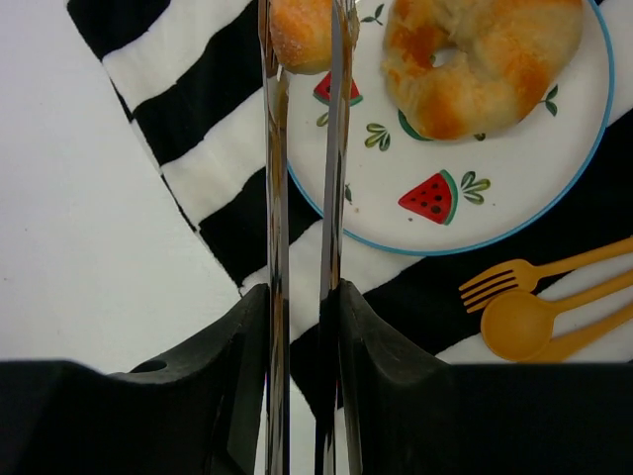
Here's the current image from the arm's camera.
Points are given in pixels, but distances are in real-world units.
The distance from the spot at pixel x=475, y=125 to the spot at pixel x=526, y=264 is 90 millimeters.
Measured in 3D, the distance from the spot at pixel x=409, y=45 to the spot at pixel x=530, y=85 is 78 millimeters.
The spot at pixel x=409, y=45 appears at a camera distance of 245 millimeters.
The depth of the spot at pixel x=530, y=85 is 209 millimeters.
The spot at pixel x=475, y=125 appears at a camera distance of 228 millimeters.
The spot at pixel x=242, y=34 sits 301 millimeters from the camera.
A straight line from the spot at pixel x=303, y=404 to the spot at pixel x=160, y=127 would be 246 millimeters long.
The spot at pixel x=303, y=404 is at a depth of 286 millimeters.
